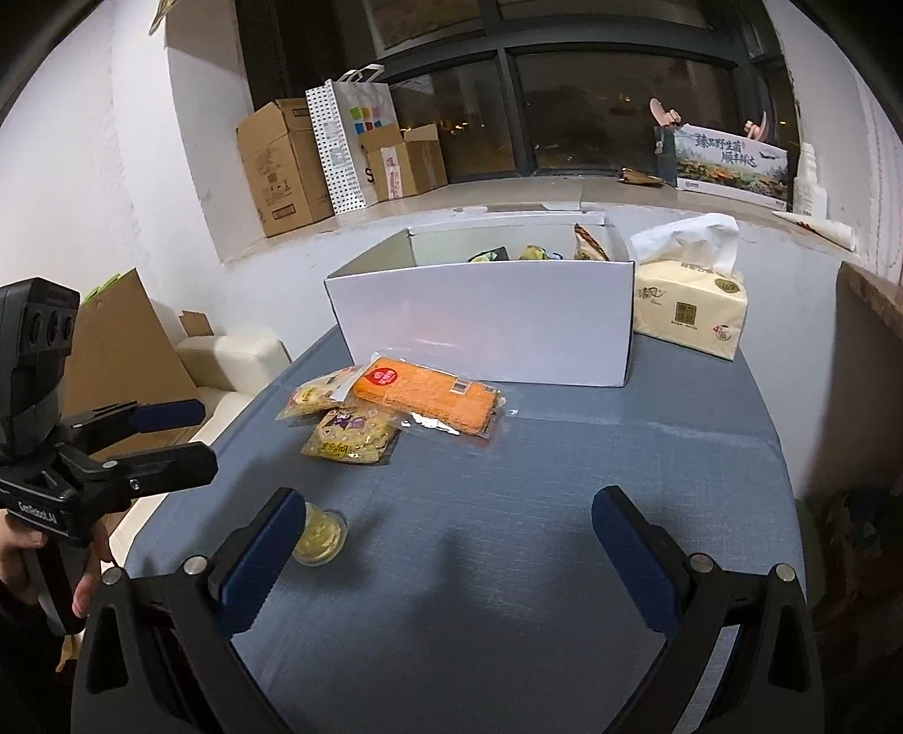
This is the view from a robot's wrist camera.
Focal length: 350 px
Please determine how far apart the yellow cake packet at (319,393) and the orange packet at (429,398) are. Roughly 4.2in
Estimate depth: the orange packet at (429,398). Roughly 11.4in
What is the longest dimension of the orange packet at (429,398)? Roughly 4.9in
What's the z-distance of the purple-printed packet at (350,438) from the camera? Roughly 11.1in
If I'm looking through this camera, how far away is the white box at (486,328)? Roughly 11.8in
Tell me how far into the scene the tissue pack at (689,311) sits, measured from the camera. Roughly 11.3in
